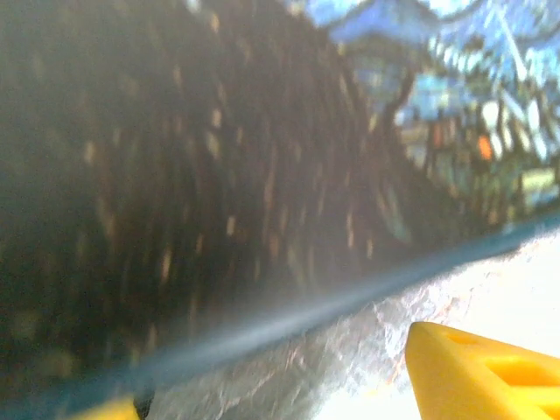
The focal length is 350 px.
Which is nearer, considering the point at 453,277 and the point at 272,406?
the point at 272,406

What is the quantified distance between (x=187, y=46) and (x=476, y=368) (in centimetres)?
7.4

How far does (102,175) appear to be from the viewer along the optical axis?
0.030 meters

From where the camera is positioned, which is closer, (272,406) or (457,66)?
(457,66)

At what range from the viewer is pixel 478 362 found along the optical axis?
68 mm

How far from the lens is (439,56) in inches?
1.93

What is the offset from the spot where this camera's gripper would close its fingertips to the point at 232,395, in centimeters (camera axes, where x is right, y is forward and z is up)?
(-1.4, 0.6, -1.9)

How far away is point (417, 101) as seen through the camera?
45 mm

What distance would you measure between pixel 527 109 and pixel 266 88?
0.146 ft

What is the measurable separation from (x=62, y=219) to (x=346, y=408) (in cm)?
11.3

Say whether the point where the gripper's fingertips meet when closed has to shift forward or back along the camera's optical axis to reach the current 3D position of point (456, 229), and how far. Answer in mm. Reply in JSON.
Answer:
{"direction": "back", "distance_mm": 50}

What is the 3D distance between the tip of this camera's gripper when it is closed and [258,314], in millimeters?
66

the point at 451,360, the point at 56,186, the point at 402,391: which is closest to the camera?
the point at 56,186

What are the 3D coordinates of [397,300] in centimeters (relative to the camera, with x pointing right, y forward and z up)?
(4.5, 12.8, -3.3)

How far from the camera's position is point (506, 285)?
0.492 ft

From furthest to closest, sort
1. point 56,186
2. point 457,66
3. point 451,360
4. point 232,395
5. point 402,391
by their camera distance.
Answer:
1. point 402,391
2. point 232,395
3. point 451,360
4. point 457,66
5. point 56,186

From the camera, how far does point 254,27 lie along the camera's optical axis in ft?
0.126

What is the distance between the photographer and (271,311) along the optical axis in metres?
0.033

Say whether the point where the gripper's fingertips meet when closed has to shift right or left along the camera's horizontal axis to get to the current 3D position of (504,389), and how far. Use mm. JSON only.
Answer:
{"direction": "right", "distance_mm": 38}

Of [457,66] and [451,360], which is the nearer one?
[457,66]

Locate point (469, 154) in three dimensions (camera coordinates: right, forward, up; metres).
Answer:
(0.027, 0.047, 0.008)

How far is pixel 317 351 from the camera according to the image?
0.112 m

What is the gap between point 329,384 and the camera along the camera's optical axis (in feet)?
0.365

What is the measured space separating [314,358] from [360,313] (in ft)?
0.076

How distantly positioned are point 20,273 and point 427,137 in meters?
0.046

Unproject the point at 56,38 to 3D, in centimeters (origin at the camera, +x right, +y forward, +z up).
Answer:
(-2.0, 3.0, 1.5)
